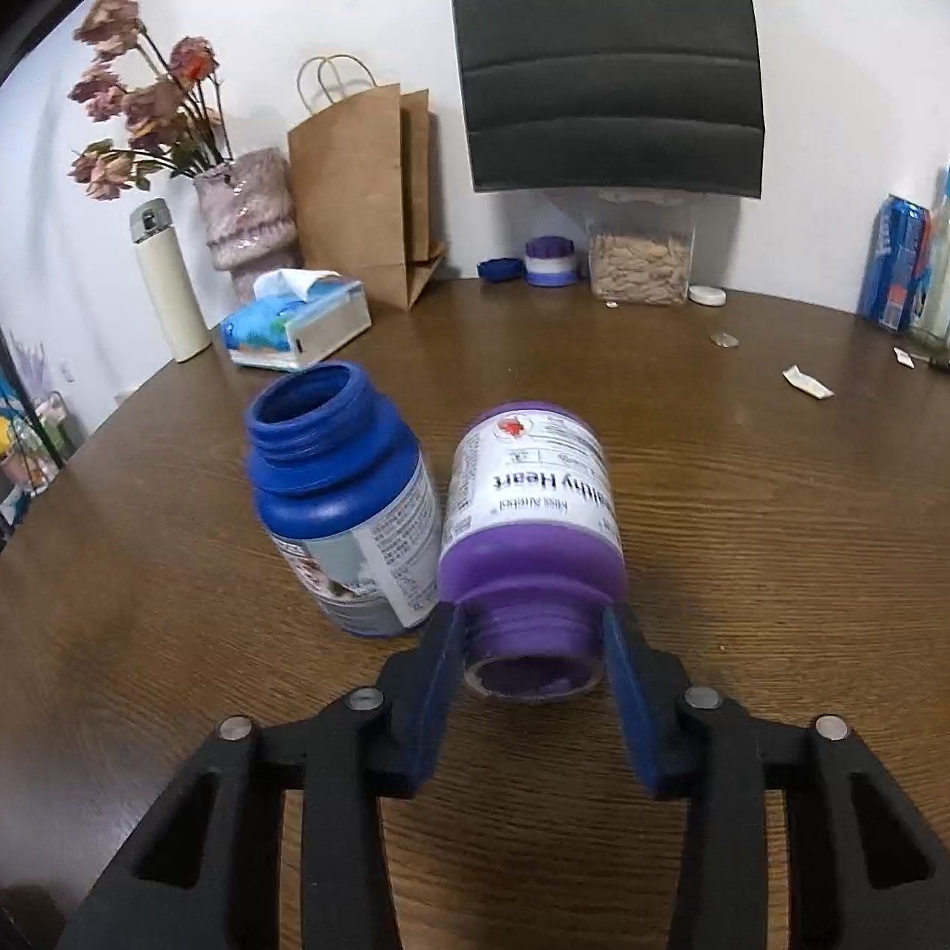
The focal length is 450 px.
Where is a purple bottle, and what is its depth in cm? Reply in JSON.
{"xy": [533, 562], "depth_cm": 12.2}
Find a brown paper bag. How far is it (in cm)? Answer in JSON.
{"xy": [359, 156], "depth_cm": 34.9}
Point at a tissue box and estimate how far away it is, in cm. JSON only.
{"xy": [286, 331], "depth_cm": 31.9}
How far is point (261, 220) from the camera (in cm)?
39.7
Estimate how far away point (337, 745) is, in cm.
6.2
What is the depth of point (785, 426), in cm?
25.2
